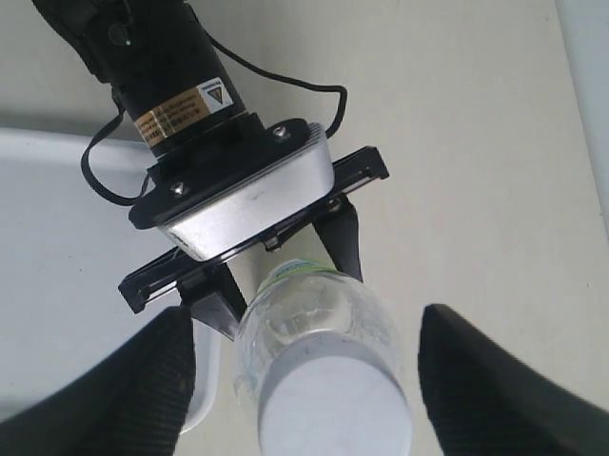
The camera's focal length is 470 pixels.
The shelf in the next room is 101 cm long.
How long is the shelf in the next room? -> The shelf in the next room is 101 cm long.
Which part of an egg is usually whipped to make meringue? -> The egg white.
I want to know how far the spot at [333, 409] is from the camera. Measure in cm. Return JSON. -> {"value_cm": 11.5}
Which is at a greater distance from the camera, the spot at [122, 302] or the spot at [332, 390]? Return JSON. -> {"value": "spot at [122, 302]"}
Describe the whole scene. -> A mostly black robot arm with a two-jawed gripper reaches down from the upper left over a pale beige surface, next to a rounded, see-through object with a white end. Part of a white tray or panel with a rounded corner is on the left. Two blurry dark fingers show at the bottom left and right.
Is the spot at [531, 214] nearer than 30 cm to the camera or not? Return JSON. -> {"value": false}
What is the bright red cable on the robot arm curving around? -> The cable is black, not red; it loops beside the arm.
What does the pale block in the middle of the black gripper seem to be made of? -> It looks like metal.
